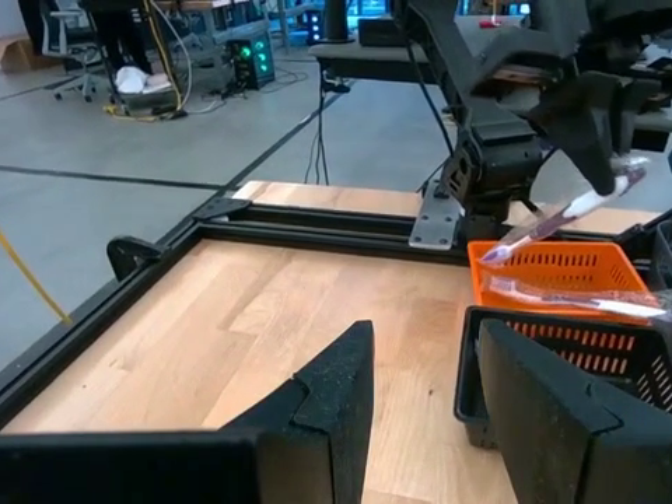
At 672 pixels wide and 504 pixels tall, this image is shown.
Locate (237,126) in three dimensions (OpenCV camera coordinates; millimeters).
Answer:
(-787, -1012, 3766)

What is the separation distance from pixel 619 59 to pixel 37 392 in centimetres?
52.3

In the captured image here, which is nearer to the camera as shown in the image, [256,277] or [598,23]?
[598,23]

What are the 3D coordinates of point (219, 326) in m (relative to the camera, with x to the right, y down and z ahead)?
(-0.116, 0.075, 0.467)

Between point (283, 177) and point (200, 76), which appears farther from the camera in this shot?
point (200, 76)

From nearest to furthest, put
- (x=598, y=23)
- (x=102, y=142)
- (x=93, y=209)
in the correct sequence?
(x=598, y=23) < (x=93, y=209) < (x=102, y=142)

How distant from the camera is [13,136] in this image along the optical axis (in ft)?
12.841

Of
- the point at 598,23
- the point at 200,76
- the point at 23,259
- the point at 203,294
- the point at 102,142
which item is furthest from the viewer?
the point at 200,76

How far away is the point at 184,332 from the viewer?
466mm

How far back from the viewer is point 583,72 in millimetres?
279

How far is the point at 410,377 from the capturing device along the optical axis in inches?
15.27

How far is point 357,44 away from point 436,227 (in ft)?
1.934

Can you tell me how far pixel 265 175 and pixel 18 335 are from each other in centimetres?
153.4

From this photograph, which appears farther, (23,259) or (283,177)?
(283,177)

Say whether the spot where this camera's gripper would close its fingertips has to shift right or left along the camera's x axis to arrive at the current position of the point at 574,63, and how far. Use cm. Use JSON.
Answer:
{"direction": "right", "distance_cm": 13.1}

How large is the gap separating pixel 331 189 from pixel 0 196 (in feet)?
9.891

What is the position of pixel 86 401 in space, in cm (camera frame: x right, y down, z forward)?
(-21.1, 12.7, 40.3)

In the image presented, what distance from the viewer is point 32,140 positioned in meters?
3.777

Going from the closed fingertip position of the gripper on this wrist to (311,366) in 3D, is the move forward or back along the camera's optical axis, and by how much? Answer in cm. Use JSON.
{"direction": "back", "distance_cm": 2.7}

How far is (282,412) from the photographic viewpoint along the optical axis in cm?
6.4

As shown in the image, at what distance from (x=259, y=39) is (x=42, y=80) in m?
2.612

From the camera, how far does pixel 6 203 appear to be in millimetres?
2833

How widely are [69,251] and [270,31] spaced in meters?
3.857

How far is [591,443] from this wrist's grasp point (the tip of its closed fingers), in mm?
54

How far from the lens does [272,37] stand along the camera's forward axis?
530.6 centimetres

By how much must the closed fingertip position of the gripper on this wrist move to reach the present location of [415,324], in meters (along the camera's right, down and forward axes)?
(0.058, 0.051, 0.335)

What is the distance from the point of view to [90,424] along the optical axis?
382 mm
